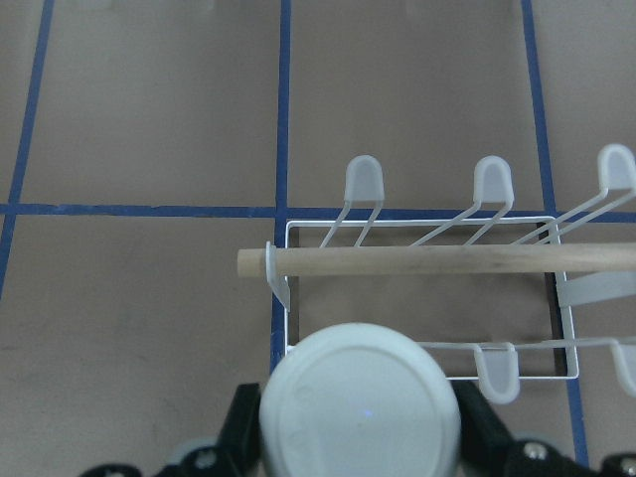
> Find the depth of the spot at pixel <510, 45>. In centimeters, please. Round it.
about 44 centimeters
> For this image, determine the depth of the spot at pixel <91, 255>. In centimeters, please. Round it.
about 39 centimeters
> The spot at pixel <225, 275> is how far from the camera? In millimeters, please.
about 388 millimeters
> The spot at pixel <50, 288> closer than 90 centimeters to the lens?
yes
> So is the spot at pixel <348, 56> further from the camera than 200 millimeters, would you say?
yes
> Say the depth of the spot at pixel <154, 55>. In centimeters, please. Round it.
about 44 centimeters
